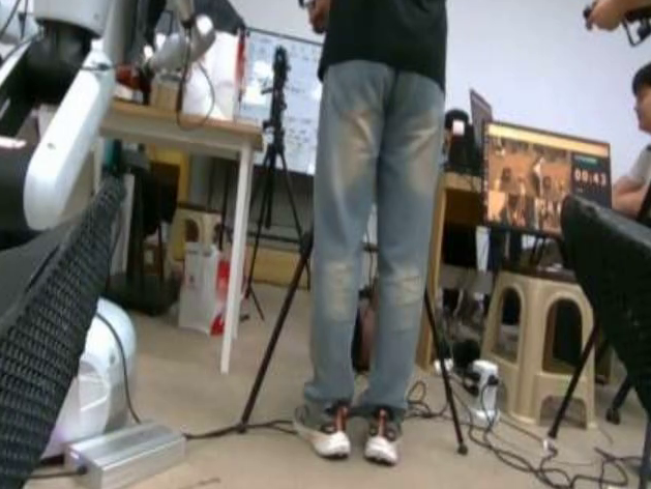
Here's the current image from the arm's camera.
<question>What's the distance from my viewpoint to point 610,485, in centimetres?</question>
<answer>142.2 centimetres</answer>
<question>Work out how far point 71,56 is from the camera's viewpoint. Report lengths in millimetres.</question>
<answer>1223 millimetres</answer>
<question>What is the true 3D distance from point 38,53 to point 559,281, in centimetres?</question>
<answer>167.7 centimetres</answer>
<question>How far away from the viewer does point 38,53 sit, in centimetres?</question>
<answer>120.3 centimetres</answer>
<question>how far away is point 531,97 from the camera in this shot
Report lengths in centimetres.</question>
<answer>391.7 centimetres</answer>
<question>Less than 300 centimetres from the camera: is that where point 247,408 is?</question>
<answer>yes</answer>
